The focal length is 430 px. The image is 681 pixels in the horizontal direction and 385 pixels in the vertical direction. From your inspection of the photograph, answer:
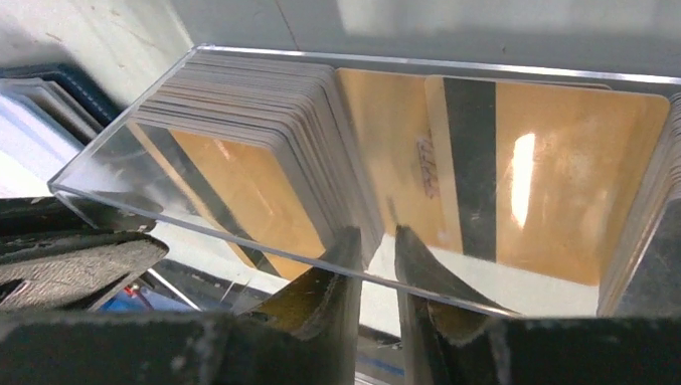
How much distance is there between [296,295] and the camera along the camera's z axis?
89 mm

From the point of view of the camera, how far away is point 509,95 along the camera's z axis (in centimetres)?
9.9

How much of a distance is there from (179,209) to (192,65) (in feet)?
0.16

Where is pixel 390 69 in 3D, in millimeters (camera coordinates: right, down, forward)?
(13, -32, 112)

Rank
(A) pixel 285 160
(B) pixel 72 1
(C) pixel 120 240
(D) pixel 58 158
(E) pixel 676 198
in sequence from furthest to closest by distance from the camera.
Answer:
1. (D) pixel 58 158
2. (B) pixel 72 1
3. (C) pixel 120 240
4. (A) pixel 285 160
5. (E) pixel 676 198

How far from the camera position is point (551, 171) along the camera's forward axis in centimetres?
11.0

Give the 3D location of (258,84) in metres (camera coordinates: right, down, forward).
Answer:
(-0.023, -0.030, 0.122)

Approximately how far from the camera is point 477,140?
0.372 feet

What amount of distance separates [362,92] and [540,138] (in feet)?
0.16

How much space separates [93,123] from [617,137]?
0.21 metres

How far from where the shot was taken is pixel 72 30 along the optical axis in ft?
0.56

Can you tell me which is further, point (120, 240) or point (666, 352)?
point (120, 240)

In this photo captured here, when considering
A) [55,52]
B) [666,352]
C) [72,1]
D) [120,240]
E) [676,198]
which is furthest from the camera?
[55,52]

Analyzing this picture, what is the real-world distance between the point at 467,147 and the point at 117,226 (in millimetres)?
107

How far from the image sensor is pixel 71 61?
19.3cm

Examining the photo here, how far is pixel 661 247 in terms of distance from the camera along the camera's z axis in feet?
0.26

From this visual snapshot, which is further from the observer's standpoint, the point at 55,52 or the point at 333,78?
the point at 55,52

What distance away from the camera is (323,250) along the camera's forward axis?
11.6cm

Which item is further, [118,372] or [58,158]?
[58,158]

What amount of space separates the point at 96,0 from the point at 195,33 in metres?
0.04

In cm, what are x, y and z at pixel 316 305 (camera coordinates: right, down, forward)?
(-0.4, 2.1, 8.2)

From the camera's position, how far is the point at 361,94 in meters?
0.12

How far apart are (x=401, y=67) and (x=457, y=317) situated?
0.07 m
